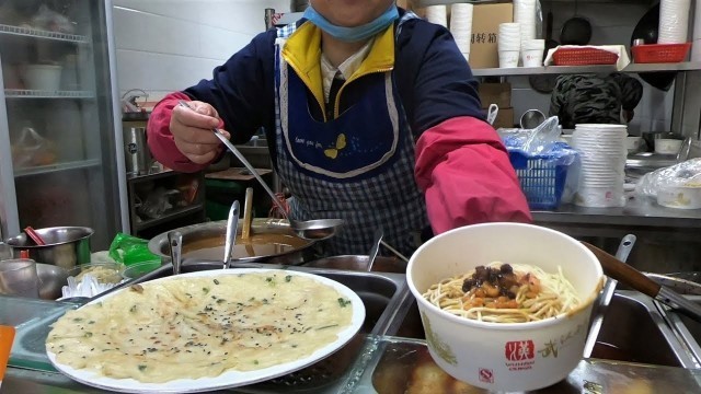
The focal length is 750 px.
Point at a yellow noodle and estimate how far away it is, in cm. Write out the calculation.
Pixel: (527, 306)
Edges: (426, 299), (577, 297)
Apparent span = √((577 - 426)² + (299 - 297)²) = 151 px
True span ≈ 14.9 cm
Distance from the camera = focal length × true span / apparent span = 750 × 14.9 / 151 = 74.0 cm
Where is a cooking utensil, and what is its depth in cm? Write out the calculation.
Pixel: (296, 224)
Edges: (180, 102), (326, 238)
Apparent span = √((326 - 180)² + (238 - 102)²) = 200 px
True span ≈ 32.4 cm
Distance from the camera = focal length × true span / apparent span = 750 × 32.4 / 200 = 121.5 cm
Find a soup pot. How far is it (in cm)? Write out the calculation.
Pixel: (243, 251)
Edges: (149, 242), (311, 248)
Apparent span = √((311 - 149)² + (248 - 242)²) = 162 px
True span ≈ 28.2 cm
Distance from the camera = focal length × true span / apparent span = 750 × 28.2 / 162 = 130.6 cm
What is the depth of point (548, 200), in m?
1.84
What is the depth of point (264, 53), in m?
1.34
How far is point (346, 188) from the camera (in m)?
1.33
